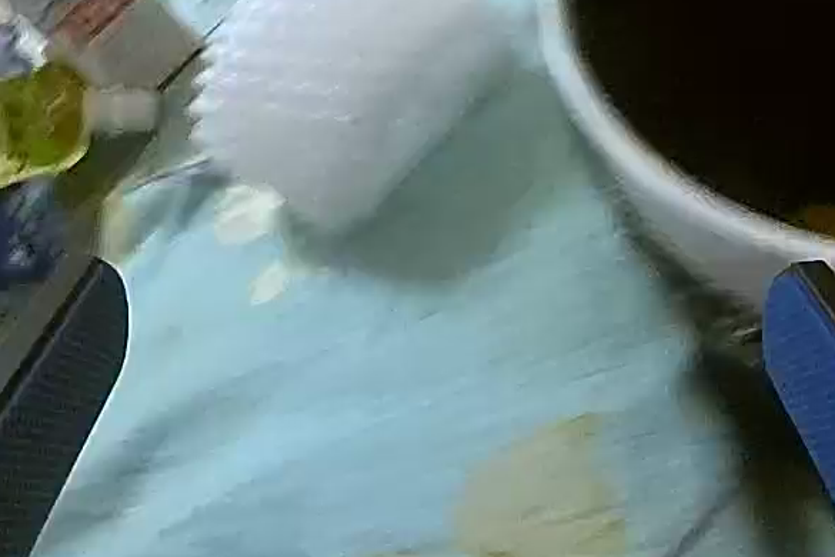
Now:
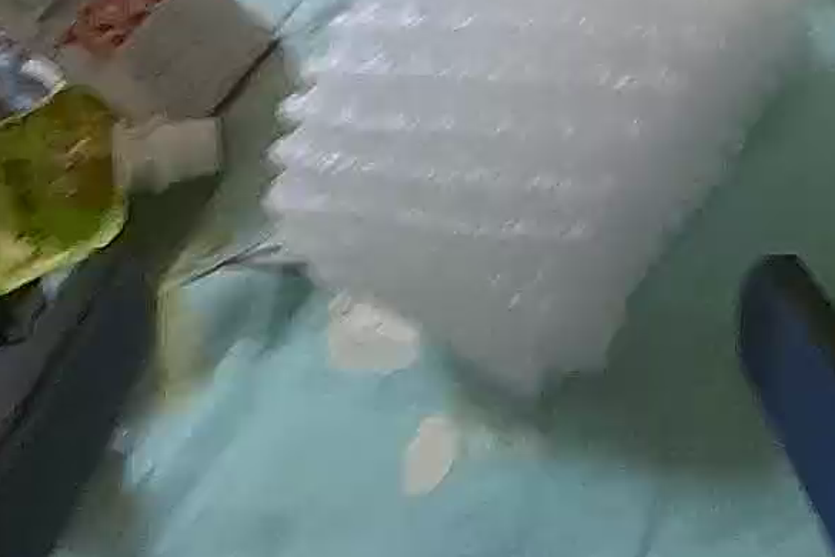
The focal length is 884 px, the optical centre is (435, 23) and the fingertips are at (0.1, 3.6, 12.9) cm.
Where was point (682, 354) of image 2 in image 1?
[417, 221]
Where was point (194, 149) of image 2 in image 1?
[139, 111]
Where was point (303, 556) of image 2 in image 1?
[184, 348]
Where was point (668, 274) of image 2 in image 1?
[416, 180]
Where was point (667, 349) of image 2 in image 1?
[409, 219]
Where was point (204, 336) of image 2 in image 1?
[133, 227]
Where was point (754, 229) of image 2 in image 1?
[467, 155]
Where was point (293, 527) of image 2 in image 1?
[181, 332]
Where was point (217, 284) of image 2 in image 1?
[147, 193]
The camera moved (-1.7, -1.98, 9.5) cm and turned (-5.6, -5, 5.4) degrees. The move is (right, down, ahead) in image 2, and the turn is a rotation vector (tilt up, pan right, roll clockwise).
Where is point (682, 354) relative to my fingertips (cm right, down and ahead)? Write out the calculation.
In image 1: (417, 221)
Lens distortion: too large to triangulate
Depth by eye ≈ 11.1 cm
Right of the camera ≈ 3.4 cm
Down from the camera ≈ 4.5 cm
From the fingertips = (right, down, depth) − fingertips = (3.4, 4.5, 11.1) − (0.1, 3.6, 12.9) = (3.3, 0.9, -1.8) cm
Would the fingertips close on that exact spot? maybe
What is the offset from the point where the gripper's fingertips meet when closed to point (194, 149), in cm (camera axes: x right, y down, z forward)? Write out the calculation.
In image 1: (139, 111)
Lens distortion: small
With the camera's turn undone = (139, 111) rotated by (5.6, 5, -5.4) degrees = (229, 46)
Shift in y = 46 − 149 = -103 px
Pixels from centre = 46 − 23 = 23 px
Depth = (focal length × move down − pixels from centre × move ahead) / shift = (884 × (-1.98) − 23 × 9.5) / (-103) = (-1750.32 − 218.5) / (-103) = -1968.82 / (-103) = 19.1 cm
Right of the camera ≈ -5.4 cm
Down from the camera ≈ 2.8 cm
From the fingertips = (right, down, depth) − fingertips = (-5.4, 2.8, 19.1) − (0.1, 3.6, 12.9) = (-5.5, -0.8, 6.2) cm
Would the fingertips close on that exact spot? no
